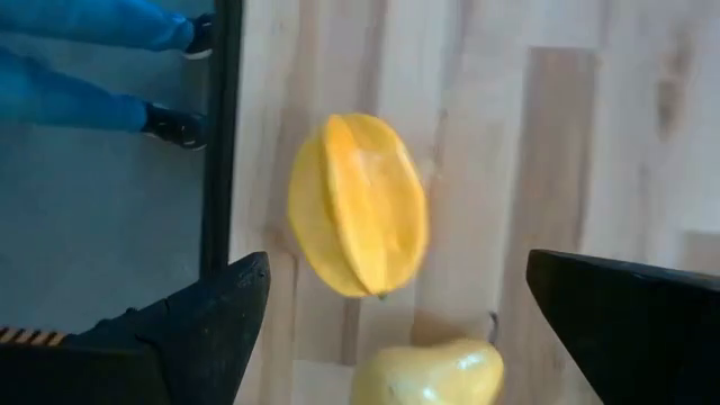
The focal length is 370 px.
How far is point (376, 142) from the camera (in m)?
0.20
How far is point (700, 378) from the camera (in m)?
0.06
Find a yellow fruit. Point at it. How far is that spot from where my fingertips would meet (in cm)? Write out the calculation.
Where the fingertips would meet: at (402, 265), depth ≈ 10.9 cm
Yellow fruit: at (448, 375), depth ≈ 20.0 cm
Forward = object depth - fingertip depth = 20.0 - 10.9 = 9.1 cm
Right of the fingertips ≈ 3.4 cm
Down from the fingertips ≈ 7.6 cm
Straight-line distance = sqrt(forward^2 + right^2 + down^2) = sqrt(9.1^2 + 3.4^2 + 7.6^2) = 12.3 cm
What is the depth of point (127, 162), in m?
1.13
